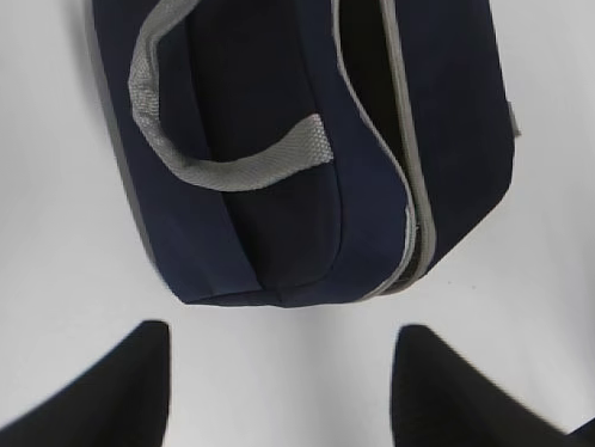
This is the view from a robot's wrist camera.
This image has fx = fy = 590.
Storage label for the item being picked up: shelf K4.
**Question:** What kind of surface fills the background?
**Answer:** A plain white surface

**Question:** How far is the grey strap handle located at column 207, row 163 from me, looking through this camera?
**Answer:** about 29.0 centimetres

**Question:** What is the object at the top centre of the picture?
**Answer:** It is a dark fabric bag with an open zip.

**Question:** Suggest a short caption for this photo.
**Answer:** Navy zip bag viewed from above

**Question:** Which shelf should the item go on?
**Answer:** Shelf K4

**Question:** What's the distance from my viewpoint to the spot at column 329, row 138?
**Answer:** about 23.6 centimetres

